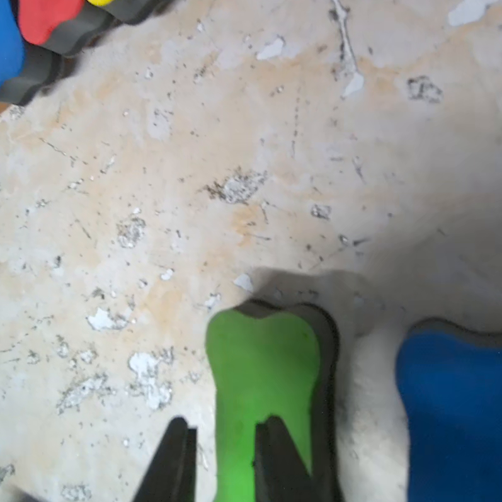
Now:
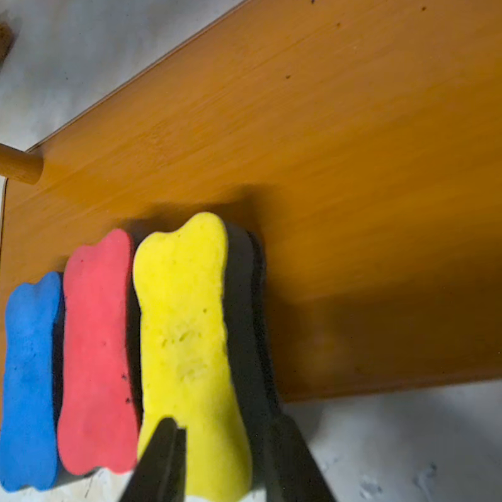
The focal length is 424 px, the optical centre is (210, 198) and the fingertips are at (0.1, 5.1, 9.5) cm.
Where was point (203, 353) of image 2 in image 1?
out of view
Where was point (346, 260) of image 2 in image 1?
out of view
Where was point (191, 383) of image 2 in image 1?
out of view
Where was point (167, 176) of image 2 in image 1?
out of view
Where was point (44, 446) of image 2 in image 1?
[10, 41]
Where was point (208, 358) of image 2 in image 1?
out of view
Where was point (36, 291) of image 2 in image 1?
out of view
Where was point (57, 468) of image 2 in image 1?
[23, 47]
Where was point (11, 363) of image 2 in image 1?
out of view
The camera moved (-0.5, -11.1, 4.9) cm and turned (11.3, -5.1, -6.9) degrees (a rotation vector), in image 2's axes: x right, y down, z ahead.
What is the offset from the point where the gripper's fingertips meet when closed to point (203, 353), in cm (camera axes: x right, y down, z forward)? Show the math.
Match in image 1: out of view, so can't triangulate
Estimated depth ≈ 11.5 cm
Right of the camera ≈ -0.2 cm
Down from the camera ≈ 3.9 cm
From the fingertips = (right, down, depth) - fingertips = (-0.2, 3.9, 11.5) - (0.1, 5.1, 9.5) = (-0.3, -1.2, 2.0) cm
Is that point where the fingertips would close? no
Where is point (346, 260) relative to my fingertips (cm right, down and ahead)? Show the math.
Match in image 1: out of view, so can't triangulate
Estimated depth ≈ 12.1 cm
Right of the camera = (x - centre x) * depth / focal length = (346 - 210) * 12.1 / 424 = 3.9 cm
Down from the camera = (y - centre y) * depth / focal length = (260 - 198) * 12.1 / 424 = 1.8 cm
From the fingertips = (right, down, depth) - fingertips = (3.9, 1.8, 12.1) - (0.1, 5.1, 9.5) = (3.8, -3.3, 2.6) cm
Is that point where the fingertips would close? no
